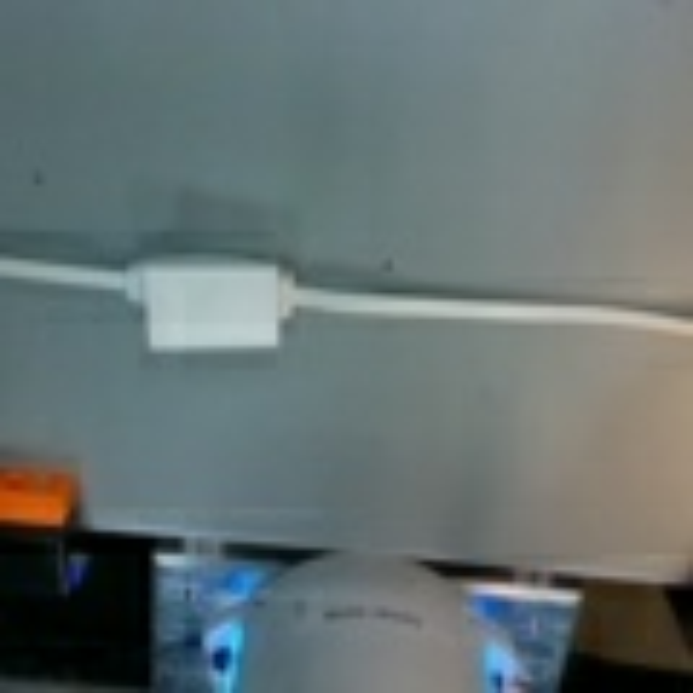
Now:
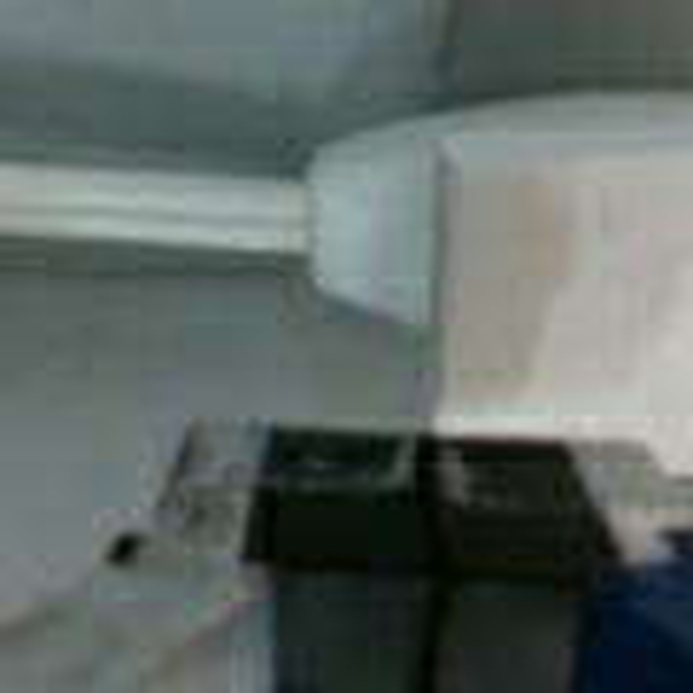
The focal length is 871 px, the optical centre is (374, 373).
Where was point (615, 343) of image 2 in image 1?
[190, 310]
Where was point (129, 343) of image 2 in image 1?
[76, 317]
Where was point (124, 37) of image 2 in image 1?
[80, 231]
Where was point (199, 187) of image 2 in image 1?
[97, 270]
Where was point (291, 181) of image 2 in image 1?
[123, 270]
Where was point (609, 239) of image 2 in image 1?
[184, 285]
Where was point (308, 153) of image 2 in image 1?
[130, 262]
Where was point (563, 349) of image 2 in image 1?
[179, 311]
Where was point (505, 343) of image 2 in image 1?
[166, 309]
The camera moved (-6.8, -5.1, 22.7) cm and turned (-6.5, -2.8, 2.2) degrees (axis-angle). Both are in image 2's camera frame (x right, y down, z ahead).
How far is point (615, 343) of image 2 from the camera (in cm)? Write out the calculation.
Same point in image 1: (190, 310)
Lens distortion: small
Corrected for the turn = (190, 310) rotated by (6.5, 2.8, -2.2) degrees = (228, 217)
Parallax in x = 228 - 615 = -387 px
Pixels from centre = 228 - 374 = -146 px
Depth = (focal length * move right - pixels from centre * move ahead) / parallax = (871 * (-6.8) - (-146) * 22.7) / (-387) = (-5922.8 - (-3314.2)) / (-387) = -2608.6 / (-387) = 6.7 cm
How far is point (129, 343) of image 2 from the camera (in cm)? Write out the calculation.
Same point in image 1: (76, 317)
Lens distortion: small
Corrected for the turn = (76, 317) rotated by (6.5, 2.8, -2.2) degrees = (115, 229)
Parallax in y = 229 - 343 = -114 px
Pixels from centre = 229 - 373 = -144 px
Depth = (focal length * move down - pixels from centre * move ahead) / parallax = (871 * (-5.1) - (-144) * 22.7) / (-114) = (-4442.1 - (-3268.8)) / (-114) = -1173.3 / (-114) = 10.3 cm
